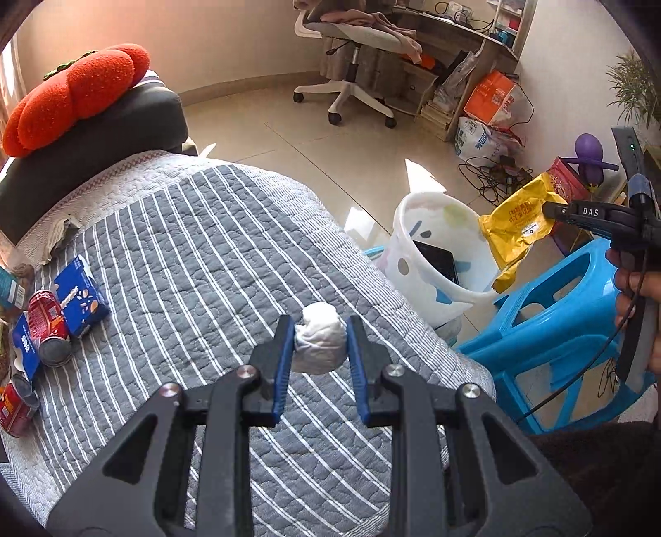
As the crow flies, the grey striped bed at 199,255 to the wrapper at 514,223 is 37.0 centimeters.
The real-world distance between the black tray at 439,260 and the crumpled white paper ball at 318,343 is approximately 36.1 centimeters.
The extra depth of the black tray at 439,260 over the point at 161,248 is 12.6 centimeters.
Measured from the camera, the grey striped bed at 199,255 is 27.8 centimeters away.
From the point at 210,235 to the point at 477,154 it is 134.6 centimeters.
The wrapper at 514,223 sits 22.5 centimeters from the camera.
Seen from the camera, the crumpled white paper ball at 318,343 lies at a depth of 10.6 centimeters.
